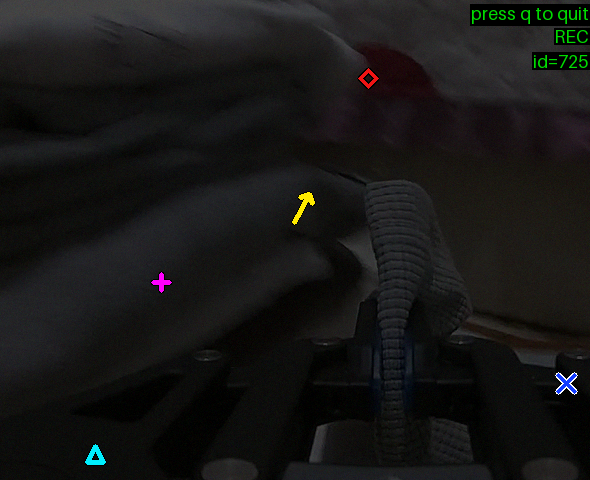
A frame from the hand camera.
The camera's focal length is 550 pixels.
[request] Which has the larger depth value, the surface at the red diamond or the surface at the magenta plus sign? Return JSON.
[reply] {"answer": "surface at the red diamond"}
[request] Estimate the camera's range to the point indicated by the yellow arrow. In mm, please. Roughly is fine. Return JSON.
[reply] {"answer_mm": 341}
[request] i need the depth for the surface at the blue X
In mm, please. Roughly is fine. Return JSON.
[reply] {"answer_mm": 83}
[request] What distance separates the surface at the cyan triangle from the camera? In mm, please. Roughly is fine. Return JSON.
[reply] {"answer_mm": 68}
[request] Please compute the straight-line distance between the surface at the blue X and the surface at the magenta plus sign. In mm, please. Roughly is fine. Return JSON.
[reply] {"answer_mm": 205}
